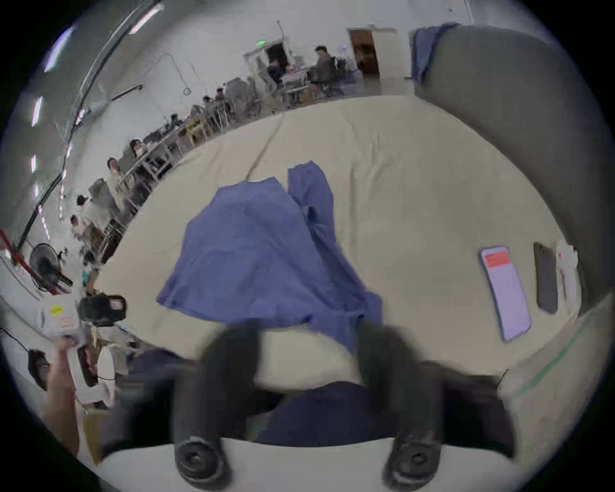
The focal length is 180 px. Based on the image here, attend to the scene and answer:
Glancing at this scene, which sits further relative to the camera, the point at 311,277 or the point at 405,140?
the point at 405,140

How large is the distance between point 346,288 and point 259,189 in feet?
1.18

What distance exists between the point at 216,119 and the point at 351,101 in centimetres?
499.1

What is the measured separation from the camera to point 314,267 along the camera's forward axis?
0.30 metres

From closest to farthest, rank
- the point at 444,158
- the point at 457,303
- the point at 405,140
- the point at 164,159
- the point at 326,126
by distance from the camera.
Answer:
1. the point at 457,303
2. the point at 444,158
3. the point at 405,140
4. the point at 326,126
5. the point at 164,159

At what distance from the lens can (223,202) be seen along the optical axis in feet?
1.62

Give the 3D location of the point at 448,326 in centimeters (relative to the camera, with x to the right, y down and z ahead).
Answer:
(20.2, 11.5, 19.3)

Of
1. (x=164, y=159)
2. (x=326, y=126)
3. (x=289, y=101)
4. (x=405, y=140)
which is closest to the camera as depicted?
(x=405, y=140)

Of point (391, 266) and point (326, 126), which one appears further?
point (326, 126)

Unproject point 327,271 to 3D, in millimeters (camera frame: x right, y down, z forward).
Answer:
(33, 41, 294)

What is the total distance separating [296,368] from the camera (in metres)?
0.23

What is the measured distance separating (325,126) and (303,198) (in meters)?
0.49

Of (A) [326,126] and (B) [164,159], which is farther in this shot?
(B) [164,159]

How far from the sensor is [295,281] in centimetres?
30.2

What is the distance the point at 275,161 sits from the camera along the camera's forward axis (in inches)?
22.85

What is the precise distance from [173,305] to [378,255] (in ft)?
1.49

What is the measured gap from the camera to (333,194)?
40.5cm

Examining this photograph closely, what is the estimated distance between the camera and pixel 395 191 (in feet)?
1.19

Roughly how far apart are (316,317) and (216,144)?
127.8 cm

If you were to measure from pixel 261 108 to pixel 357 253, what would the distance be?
5537mm

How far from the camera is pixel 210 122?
3996 mm

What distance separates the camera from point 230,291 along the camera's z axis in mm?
326

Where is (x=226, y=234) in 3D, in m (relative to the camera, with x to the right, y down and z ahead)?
(-0.202, -0.030, 0.427)
